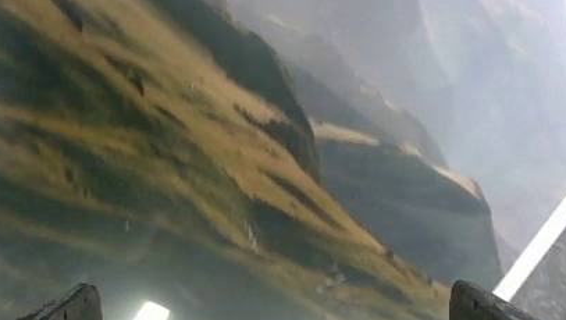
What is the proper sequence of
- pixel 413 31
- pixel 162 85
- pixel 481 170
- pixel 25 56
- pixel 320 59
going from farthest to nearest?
pixel 481 170 > pixel 413 31 > pixel 320 59 > pixel 162 85 > pixel 25 56

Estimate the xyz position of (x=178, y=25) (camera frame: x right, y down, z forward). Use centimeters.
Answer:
(-4.1, -5.2, 24.1)

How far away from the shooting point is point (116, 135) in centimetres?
23.3

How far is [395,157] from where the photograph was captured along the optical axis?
0.949 feet

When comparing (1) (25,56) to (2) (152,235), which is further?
(2) (152,235)

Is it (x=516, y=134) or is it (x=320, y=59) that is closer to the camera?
(x=320, y=59)

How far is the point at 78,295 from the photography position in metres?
0.131

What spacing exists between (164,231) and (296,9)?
0.109 m

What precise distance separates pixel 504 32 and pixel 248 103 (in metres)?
0.145

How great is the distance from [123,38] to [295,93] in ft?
0.246

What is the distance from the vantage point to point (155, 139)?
239 mm

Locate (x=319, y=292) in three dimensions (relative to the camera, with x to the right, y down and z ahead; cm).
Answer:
(1.7, 6.2, 27.6)

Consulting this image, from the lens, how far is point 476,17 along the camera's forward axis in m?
0.305

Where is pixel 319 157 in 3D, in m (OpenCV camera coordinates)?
(0.016, 0.000, 0.271)

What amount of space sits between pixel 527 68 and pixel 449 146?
0.064m

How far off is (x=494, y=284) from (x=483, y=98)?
10.0 centimetres

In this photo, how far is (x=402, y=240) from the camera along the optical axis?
0.967ft

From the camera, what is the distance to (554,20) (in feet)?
1.078

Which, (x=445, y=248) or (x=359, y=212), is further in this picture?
(x=445, y=248)

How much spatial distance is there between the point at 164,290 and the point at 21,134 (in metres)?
0.082

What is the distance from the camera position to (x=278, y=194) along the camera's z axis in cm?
26.4

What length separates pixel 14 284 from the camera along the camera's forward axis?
0.723 ft

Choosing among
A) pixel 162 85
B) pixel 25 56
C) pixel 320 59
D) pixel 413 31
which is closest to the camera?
pixel 25 56
